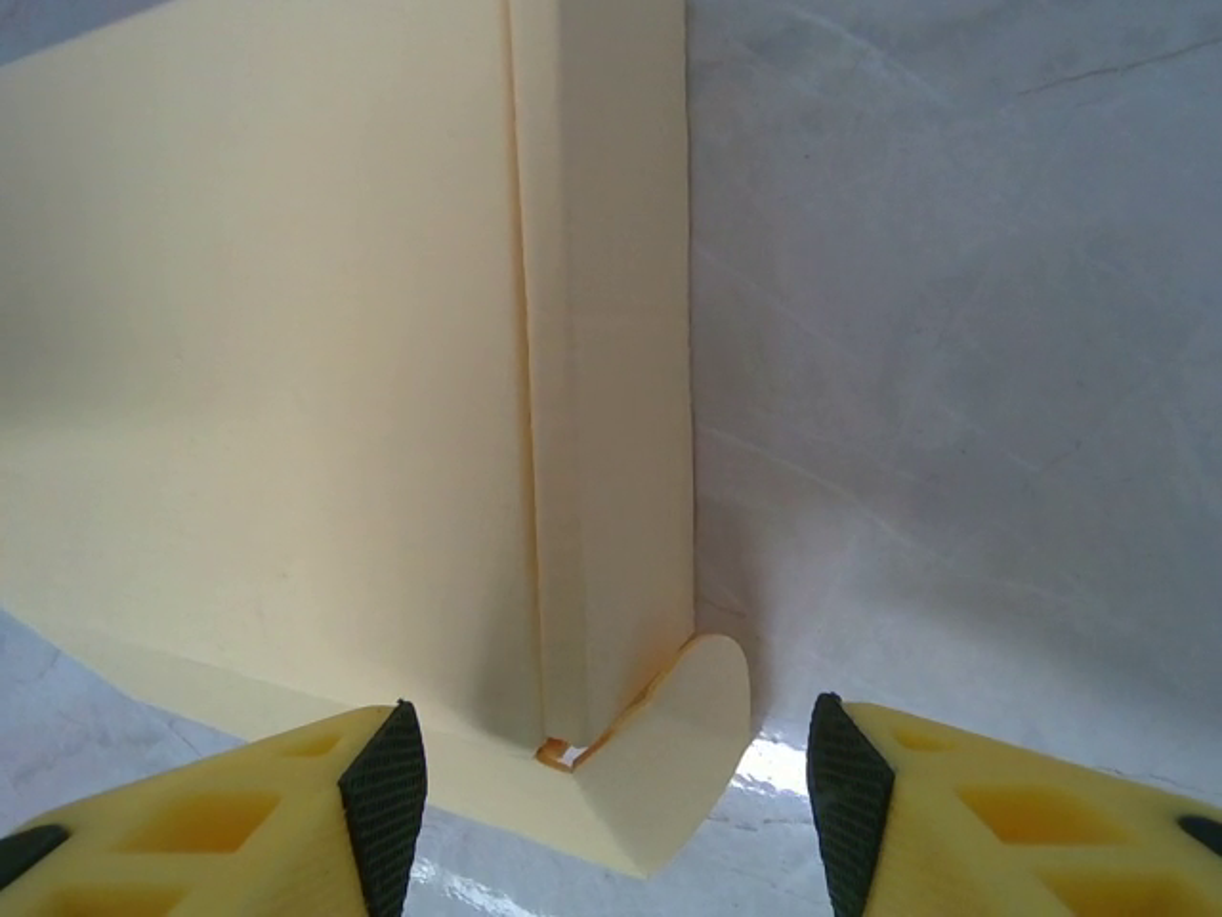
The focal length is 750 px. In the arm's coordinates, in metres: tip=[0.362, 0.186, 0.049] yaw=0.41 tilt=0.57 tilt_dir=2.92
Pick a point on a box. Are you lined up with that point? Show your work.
Box: pixel (287, 383)
Going straight down, the gripper lands at: (643, 714)
Offset right in the picture ≈ -0.052 m
Offset up in the picture ≈ 0.044 m
Picture right, in the arm's axes = (cos(yaw), sin(yaw)) = (cos(0.41), sin(0.41)) = (0.917, 0.399)
Picture up, in the arm's axes = (-sin(yaw), cos(yaw)) = (-0.399, 0.917)
Move = offset right × picture right + offset up × picture up = -0.052 × (0.917, 0.399) + 0.044 × (-0.399, 0.917) = (-0.065, 0.020) m
New position = tip + move = (0.362, 0.186) + (-0.065, 0.020) = (0.297, 0.206) m
Length of the move = √((-0.065)² + 0.020²) = 0.068 m
Lined up (within 0.02 m)? 0.068 ≥ 0.02, so no
